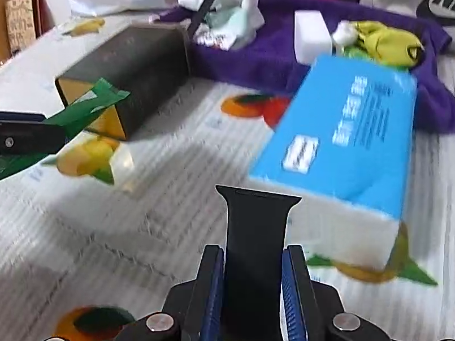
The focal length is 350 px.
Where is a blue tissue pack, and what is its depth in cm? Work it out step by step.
Pixel: (338, 151)
Opposite edges: (268, 143), (408, 173)
Apparent size = √((408 − 268)² + (173 − 143)²) = 143 px
True size ≈ 8.3 cm
Distance from the camera = focal length × true size / apparent size = 350 × 8.3 / 143 = 20.3 cm
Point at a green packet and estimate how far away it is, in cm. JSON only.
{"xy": [103, 94], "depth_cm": 21.5}
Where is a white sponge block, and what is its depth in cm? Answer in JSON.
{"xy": [310, 31], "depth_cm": 32.4}
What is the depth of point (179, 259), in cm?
21.3
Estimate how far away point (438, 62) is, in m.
0.389
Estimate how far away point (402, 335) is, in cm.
16.9
